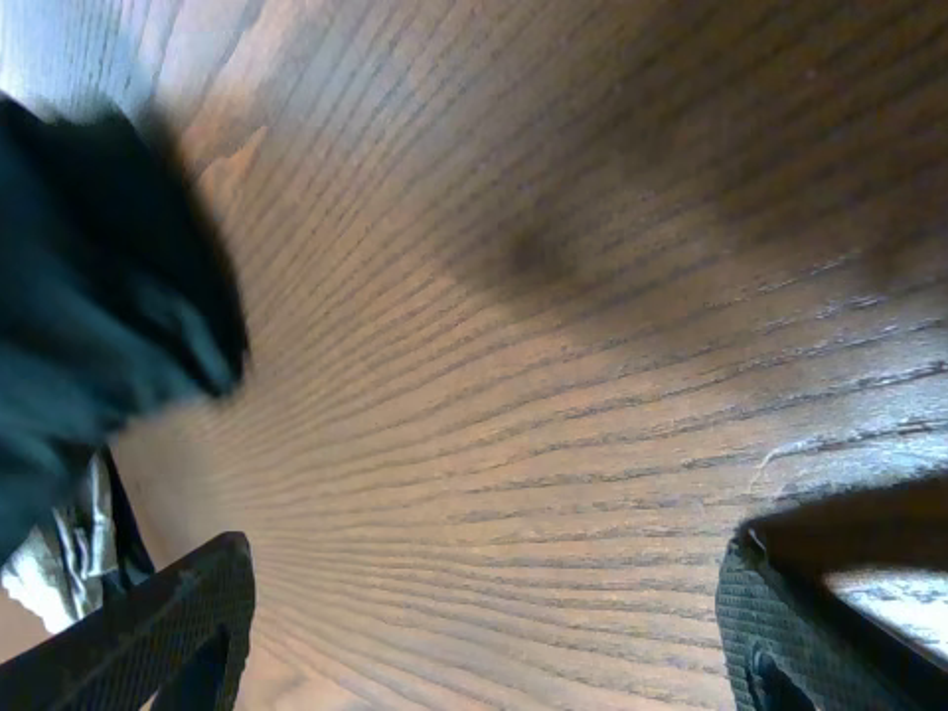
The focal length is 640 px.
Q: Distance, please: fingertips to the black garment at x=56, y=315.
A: 17.5 centimetres
